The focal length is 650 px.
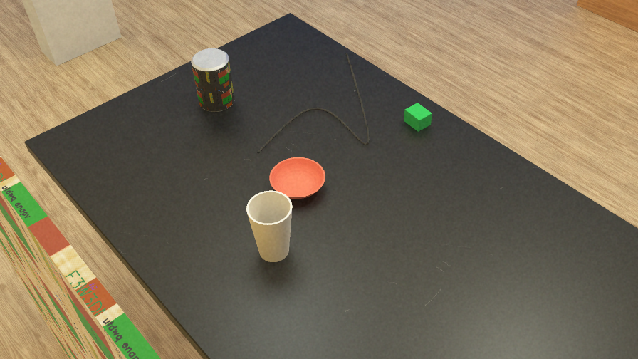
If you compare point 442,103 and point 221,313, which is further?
point 442,103

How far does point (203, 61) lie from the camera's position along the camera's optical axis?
1278mm

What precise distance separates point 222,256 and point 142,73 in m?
1.61

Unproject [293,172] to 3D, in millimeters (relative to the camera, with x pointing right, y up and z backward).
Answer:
(-48, 12, -1208)

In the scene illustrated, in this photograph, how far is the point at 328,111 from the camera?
1.33 m

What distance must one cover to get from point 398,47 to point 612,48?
839 millimetres

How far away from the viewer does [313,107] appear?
133.8cm

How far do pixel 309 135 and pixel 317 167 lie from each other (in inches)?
4.45

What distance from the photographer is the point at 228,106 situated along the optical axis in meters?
1.34

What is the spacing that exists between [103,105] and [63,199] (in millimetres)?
822

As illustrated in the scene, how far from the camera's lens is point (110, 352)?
23.59 inches

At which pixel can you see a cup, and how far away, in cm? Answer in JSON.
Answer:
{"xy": [270, 233], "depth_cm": 100.9}

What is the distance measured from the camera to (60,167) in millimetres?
1237

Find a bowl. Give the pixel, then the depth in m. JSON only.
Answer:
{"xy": [297, 177], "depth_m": 1.201}

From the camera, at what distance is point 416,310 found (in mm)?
1006

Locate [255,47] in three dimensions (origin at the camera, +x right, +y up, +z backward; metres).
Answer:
(-0.146, 0.302, -1.498)

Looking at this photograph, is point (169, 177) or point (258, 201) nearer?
point (258, 201)

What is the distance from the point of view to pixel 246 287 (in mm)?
1041

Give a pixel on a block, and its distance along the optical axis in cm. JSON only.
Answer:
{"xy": [417, 117], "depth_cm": 127.2}

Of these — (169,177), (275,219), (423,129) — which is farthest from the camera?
(423,129)
